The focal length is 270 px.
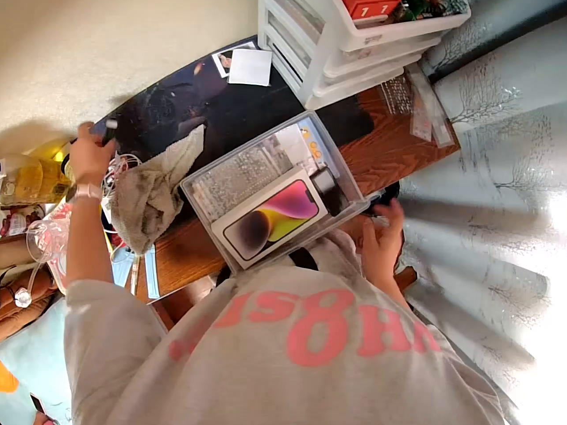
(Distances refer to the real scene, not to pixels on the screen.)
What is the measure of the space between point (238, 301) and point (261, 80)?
411mm

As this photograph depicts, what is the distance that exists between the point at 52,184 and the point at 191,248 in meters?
0.336

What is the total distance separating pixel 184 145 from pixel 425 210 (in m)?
1.019

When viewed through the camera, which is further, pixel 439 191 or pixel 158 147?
pixel 439 191

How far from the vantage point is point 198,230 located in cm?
49.6

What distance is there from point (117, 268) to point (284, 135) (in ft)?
1.369

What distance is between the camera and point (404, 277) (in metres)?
1.331

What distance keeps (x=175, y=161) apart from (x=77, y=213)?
0.210m

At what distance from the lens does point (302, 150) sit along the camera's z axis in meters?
0.465

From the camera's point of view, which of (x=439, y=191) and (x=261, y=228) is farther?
(x=439, y=191)

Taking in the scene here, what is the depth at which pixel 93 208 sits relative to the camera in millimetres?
337

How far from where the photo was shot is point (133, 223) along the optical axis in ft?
1.337

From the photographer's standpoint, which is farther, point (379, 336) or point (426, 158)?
point (426, 158)

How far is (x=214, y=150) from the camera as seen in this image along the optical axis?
499mm

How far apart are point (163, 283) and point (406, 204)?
45.01 inches

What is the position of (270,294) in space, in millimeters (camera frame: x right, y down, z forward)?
(-13, 89, 284)

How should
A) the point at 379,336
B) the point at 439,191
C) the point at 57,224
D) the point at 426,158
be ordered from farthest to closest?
the point at 439,191 > the point at 426,158 > the point at 57,224 > the point at 379,336

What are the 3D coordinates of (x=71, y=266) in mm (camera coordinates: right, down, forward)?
(-292, 66, 286)

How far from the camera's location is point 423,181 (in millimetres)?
998

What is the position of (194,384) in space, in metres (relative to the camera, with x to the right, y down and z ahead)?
(-0.070, 0.140, 0.181)

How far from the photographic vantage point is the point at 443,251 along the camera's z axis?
1006 mm

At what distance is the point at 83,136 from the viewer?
0.342 metres

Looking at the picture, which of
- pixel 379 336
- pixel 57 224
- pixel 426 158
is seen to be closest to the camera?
pixel 379 336
